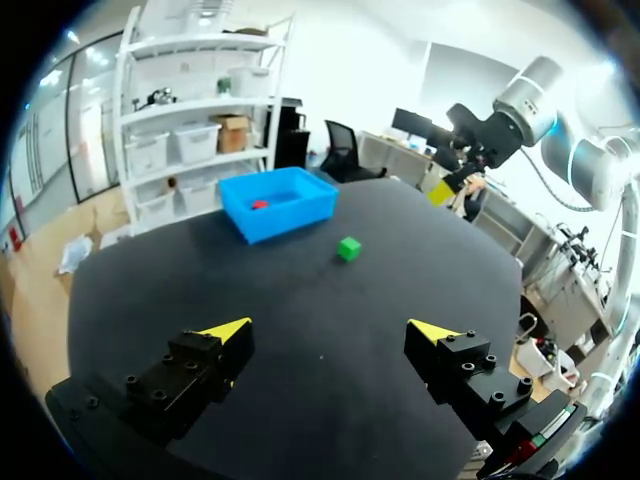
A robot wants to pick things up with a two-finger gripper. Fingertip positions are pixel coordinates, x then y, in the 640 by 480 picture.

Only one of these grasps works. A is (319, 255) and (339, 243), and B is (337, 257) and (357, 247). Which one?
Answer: B

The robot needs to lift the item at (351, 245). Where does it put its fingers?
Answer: [[331, 242], [362, 263]]

